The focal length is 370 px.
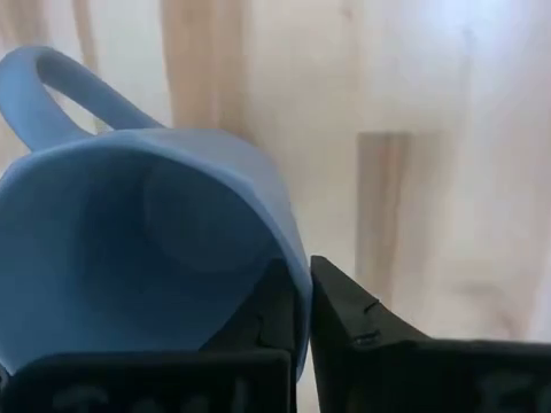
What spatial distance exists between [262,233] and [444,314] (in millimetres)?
108

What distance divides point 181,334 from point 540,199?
0.160 metres

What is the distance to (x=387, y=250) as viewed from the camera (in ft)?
0.607

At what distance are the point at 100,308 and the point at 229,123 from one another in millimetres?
99

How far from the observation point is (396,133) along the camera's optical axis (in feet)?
0.548

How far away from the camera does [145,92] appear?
0.579 feet

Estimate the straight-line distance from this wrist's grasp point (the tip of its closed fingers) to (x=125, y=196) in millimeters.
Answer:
71

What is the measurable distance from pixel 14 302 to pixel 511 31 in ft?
0.634

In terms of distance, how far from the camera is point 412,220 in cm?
17.9

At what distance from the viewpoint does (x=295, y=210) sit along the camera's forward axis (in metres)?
0.185

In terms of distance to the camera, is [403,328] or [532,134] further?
[532,134]

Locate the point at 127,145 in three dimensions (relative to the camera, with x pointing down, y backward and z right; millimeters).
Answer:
(-12, -73, -30)

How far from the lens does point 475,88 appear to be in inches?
6.18

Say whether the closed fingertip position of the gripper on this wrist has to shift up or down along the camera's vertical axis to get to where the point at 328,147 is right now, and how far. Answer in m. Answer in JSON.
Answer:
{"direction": "up", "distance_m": 0.046}

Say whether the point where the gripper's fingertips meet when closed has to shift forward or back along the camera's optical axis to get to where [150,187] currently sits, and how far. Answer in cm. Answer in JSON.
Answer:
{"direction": "forward", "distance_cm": 3.9}

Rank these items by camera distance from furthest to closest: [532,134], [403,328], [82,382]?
[532,134], [403,328], [82,382]

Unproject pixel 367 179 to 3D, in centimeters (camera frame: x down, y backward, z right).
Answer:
(-1.2, -17.5, 4.2)

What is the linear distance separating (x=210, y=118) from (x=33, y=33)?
0.318 ft

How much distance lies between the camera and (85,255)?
0.121 metres

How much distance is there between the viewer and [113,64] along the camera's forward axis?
0.174 m

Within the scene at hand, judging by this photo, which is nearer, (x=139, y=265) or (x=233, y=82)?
(x=139, y=265)

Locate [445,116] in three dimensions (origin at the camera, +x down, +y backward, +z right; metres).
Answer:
(-0.038, -0.162, 0.072)

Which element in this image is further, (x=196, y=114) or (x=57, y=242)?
(x=196, y=114)

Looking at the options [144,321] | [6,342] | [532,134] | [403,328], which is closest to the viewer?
[403,328]

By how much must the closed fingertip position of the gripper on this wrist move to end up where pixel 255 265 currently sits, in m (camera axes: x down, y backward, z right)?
(0.005, -0.045, -0.013)

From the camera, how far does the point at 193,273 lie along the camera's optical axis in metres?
0.157

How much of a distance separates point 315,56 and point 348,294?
0.380ft
